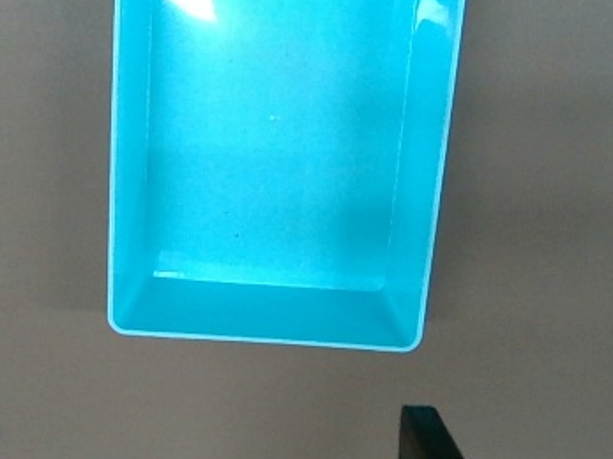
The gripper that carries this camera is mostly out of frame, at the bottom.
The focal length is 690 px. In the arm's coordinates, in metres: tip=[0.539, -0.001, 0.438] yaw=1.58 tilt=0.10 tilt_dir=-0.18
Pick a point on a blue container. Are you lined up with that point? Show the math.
Blue container: at (280, 126)
Spot straight below the gripper: (237, 165)
Error right in the image ≈ 0.037 m
Error up in the image ≈ 0.034 m
Image right, in the arm's axes = (cos(yaw), sin(yaw)) = (cos(1.58), sin(1.58)) = (-0.009, 1.000)
Image up, in the arm's axes = (-sin(yaw), cos(yaw)) = (-1.000, -0.009)
Move = error right * image right + error up * image up = 0.037 * (-0.009, 1.000) + 0.034 * (-1.000, -0.009) = (-0.034, 0.037) m
Goal = tip + move = (0.539, -0.001) + (-0.034, 0.037) = (0.505, 0.036) m
Length of the move = sqrt((-0.034)^2 + 0.037^2) = 0.050 m
Lined up (within 0.02 m)? 0.050 >= 0.02, so no
